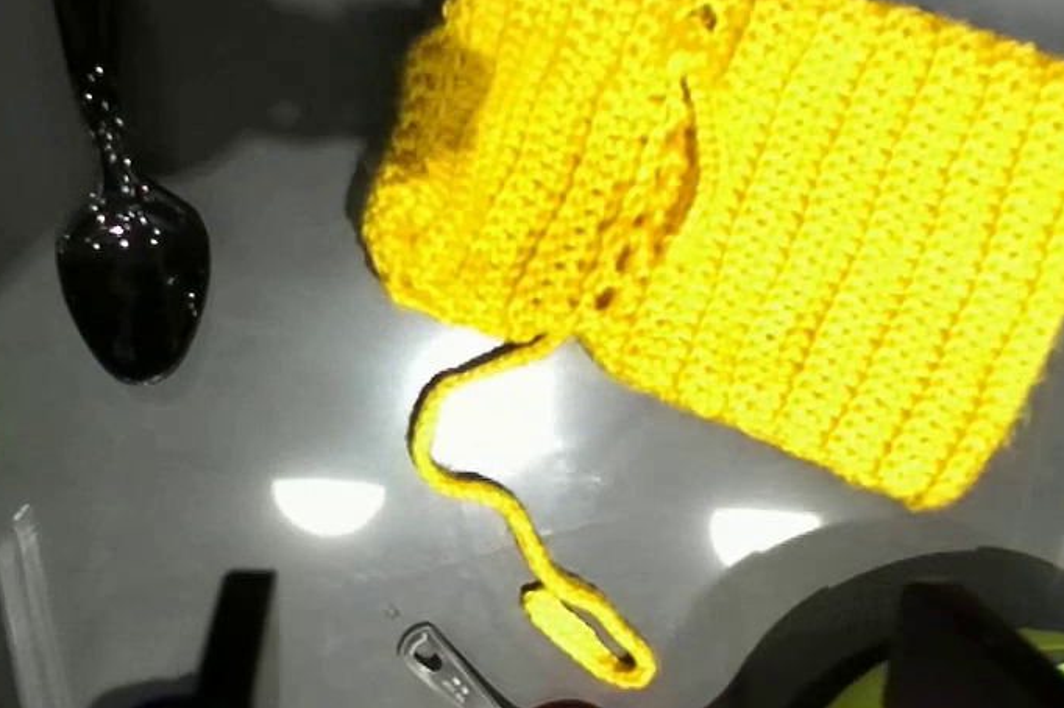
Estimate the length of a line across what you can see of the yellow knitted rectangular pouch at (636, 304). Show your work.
Real size ≈ 26.7 cm
Edge pixels: (364, 218), (1011, 424)
Size in pixels = √((1011 - 364)² + (424 - 218)²) = 679 px
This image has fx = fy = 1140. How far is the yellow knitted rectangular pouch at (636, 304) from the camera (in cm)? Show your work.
Depth = focal length · real size / size in pixels = 1140 · 26.7 / 679 = 44.8 cm
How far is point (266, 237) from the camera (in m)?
0.45
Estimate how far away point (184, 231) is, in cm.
42.8
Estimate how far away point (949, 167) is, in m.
0.43
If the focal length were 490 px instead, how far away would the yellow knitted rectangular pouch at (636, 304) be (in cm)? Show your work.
Depth = focal length · real size / size in pixels = 490 · 26.7 / 679 = 19.3 cm
